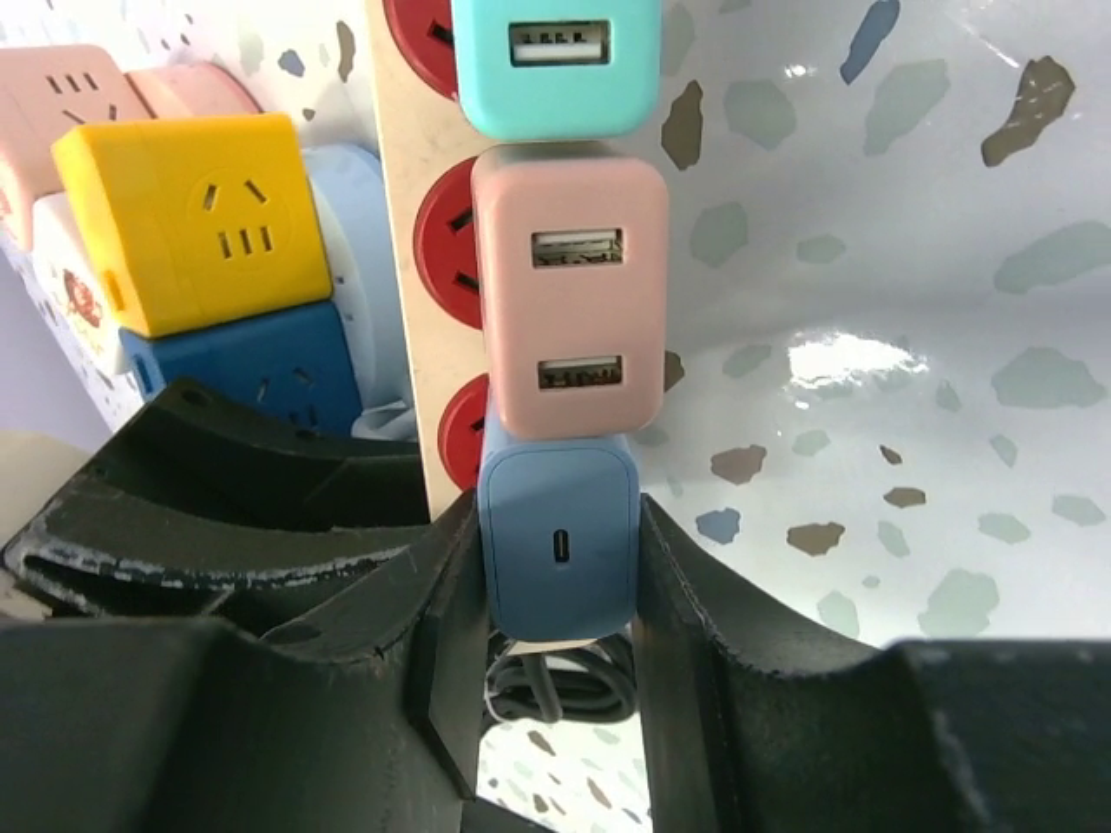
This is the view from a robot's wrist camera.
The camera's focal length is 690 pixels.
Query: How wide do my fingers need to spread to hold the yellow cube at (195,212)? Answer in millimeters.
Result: 65 mm
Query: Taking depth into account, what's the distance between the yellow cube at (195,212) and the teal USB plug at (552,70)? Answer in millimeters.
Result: 146 mm
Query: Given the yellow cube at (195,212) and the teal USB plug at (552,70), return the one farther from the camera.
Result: the yellow cube
